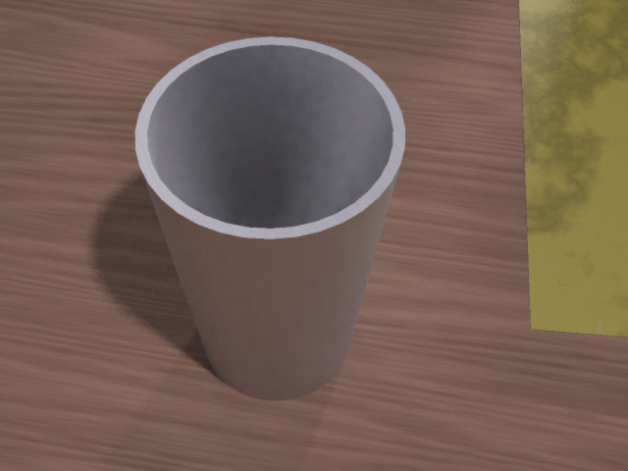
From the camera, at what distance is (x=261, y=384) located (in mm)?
321

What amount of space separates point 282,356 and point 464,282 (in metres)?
0.08

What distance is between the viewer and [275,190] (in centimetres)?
32.5

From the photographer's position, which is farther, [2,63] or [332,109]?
[2,63]

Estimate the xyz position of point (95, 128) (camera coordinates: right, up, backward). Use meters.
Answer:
(-0.081, 0.040, -0.398)

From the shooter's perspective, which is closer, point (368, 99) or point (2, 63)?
point (368, 99)

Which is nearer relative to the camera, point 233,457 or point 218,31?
point 233,457

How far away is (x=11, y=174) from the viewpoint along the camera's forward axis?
1.260 ft

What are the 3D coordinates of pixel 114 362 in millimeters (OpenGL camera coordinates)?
(-63, -40, -339)

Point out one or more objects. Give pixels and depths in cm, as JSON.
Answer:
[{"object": "cup", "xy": [272, 170], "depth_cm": 31.9}]

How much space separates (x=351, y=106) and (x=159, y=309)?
0.10 metres

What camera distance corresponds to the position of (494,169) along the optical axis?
38.8 centimetres

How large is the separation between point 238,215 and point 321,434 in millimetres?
71

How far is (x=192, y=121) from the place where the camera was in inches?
11.45

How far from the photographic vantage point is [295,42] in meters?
0.28

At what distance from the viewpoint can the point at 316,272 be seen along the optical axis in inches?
10.42

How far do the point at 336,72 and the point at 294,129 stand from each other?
27 millimetres

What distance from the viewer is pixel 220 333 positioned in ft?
0.98
